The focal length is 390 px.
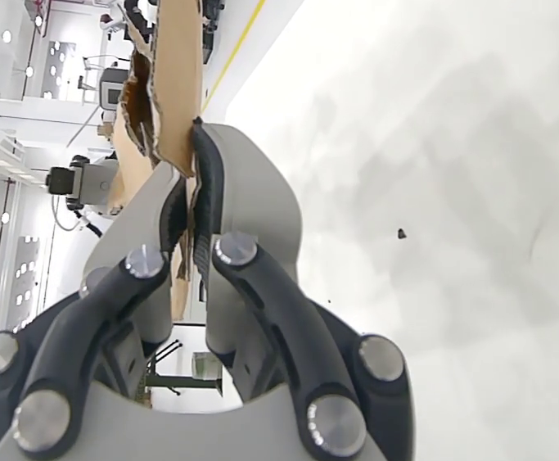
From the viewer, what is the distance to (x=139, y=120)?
0.134 meters

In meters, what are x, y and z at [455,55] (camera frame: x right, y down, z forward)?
(0.112, -0.109, 0.243)

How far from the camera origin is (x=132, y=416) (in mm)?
61

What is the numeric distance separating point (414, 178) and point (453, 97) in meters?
0.062

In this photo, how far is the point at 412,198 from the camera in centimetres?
29.0

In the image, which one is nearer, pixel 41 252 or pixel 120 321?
pixel 120 321

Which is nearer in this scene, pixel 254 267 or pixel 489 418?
pixel 254 267

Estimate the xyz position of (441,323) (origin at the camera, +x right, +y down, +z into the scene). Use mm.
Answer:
(100, 56, 272)

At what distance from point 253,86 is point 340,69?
0.298 m

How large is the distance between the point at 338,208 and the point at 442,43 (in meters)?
0.174

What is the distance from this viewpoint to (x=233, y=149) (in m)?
0.108

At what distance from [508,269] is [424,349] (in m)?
0.089

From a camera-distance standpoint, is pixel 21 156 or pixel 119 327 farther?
pixel 21 156

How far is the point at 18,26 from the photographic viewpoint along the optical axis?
5.273 metres

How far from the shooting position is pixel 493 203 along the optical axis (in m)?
0.229

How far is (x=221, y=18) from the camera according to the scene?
3096mm

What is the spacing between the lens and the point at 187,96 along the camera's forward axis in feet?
0.375
